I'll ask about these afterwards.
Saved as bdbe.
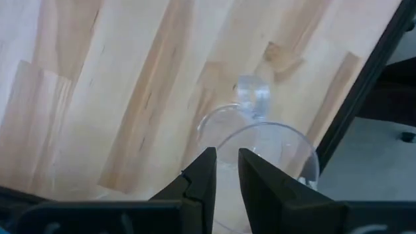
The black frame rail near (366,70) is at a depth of 8.6in.
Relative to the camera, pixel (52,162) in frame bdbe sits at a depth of 8.0in.
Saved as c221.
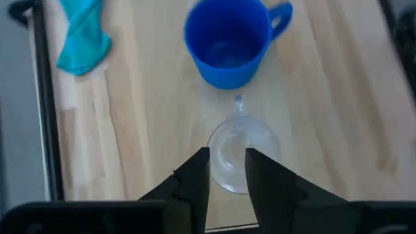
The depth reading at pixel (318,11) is 17.5in.
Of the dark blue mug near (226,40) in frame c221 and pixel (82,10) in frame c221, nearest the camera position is the dark blue mug near (226,40) in frame c221.
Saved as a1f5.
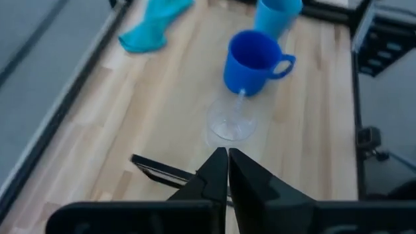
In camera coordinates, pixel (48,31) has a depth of 66.8in.
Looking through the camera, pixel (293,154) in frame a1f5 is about 21.0in away.
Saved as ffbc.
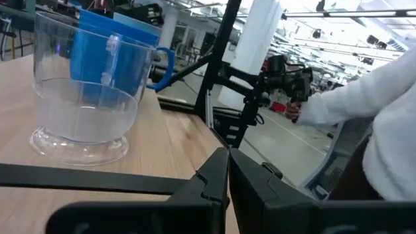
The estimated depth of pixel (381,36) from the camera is 165.6in.
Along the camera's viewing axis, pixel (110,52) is 8.4in out.
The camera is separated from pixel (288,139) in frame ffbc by 119.2in.
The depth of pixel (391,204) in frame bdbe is 1.4in.
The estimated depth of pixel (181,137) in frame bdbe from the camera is 8.5in.
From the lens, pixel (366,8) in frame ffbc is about 160.2in away.
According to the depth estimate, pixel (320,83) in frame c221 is 16.9in from the camera.
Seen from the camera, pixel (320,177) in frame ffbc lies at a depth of 48.2in.
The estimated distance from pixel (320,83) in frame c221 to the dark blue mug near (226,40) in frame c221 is 10.0in.
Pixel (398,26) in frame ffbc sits 160.2in from the camera.
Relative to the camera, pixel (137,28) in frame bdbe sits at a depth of 7.2in.
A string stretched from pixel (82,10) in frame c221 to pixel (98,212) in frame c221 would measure 22.1in.
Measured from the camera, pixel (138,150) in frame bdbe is 8.4in away.
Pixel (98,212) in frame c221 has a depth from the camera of 1.4in.
